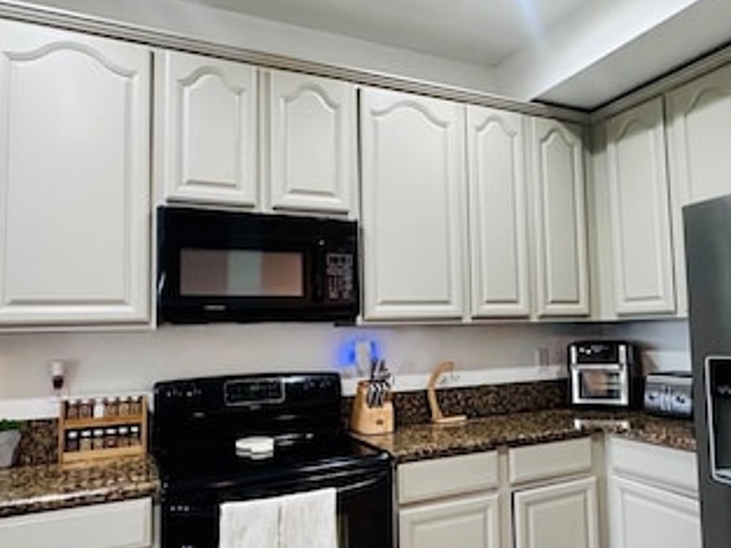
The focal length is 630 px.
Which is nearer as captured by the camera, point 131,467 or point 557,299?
point 131,467

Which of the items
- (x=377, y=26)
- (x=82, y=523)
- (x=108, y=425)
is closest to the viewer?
(x=82, y=523)

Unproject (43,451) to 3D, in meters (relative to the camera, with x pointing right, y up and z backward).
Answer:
(-1.10, -0.62, -2.34)

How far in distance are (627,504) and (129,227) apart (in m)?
2.19

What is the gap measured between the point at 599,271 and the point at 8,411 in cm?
255

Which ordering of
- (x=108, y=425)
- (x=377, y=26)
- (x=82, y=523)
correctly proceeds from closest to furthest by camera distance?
(x=82, y=523) → (x=108, y=425) → (x=377, y=26)

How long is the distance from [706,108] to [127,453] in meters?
2.61

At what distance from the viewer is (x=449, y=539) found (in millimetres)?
2302

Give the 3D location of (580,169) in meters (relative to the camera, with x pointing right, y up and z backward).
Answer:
(1.11, 0.54, -3.11)

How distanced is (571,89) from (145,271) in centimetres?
201

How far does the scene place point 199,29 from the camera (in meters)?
2.78

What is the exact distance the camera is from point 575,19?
2.69 m

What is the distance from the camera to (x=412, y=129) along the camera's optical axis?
108 inches

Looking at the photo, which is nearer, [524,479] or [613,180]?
[524,479]

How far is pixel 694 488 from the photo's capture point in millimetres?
2137

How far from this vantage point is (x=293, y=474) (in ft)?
6.68

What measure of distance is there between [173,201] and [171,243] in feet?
0.52

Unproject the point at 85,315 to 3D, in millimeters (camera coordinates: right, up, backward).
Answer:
(-898, -140, -2202)

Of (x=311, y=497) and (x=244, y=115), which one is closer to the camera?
(x=311, y=497)

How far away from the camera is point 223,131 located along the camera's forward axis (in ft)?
7.92

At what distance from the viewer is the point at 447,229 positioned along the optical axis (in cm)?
276

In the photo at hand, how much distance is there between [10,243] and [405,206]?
4.63 ft

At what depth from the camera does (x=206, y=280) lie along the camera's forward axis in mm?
2352
